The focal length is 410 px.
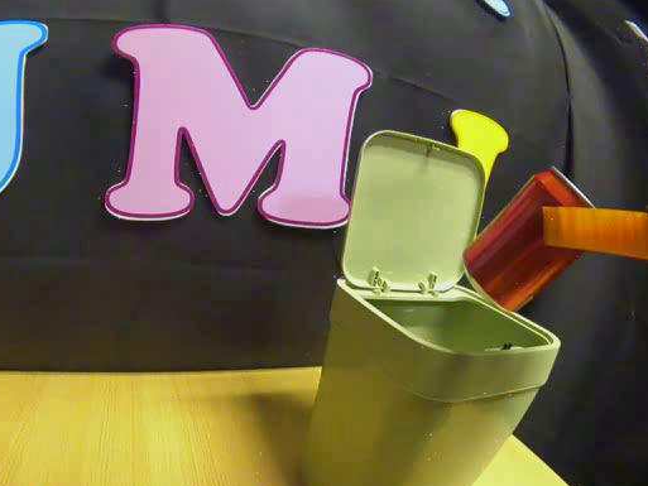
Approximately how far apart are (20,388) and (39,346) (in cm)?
9.9

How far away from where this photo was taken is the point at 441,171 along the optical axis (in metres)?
0.49

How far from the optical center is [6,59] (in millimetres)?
322

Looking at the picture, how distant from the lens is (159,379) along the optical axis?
0.61m

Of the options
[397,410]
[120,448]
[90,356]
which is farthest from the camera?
[90,356]

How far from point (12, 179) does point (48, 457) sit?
16.08 inches

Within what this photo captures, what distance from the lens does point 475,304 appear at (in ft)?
1.61

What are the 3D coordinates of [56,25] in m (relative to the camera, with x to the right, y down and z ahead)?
(-0.266, -0.322, 0.348)

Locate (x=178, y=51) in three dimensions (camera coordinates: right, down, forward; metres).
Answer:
(-0.145, -0.277, 0.432)

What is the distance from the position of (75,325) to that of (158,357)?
0.500 ft

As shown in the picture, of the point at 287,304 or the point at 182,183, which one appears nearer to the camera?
the point at 182,183

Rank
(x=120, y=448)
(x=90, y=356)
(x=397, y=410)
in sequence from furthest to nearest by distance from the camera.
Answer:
(x=90, y=356)
(x=120, y=448)
(x=397, y=410)

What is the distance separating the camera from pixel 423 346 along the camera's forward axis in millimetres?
297

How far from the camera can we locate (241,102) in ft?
1.61

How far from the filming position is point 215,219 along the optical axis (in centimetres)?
53.0

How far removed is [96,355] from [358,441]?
16.93 inches

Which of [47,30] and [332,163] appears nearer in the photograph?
[47,30]

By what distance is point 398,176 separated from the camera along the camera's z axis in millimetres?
466

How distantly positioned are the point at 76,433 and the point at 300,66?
0.66 m

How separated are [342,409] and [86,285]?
14.91 inches

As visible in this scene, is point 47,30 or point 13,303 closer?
point 47,30

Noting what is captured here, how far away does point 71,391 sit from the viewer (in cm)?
50.0

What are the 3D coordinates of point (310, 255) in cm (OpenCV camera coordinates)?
(-2.1, 2.1, 60.5)
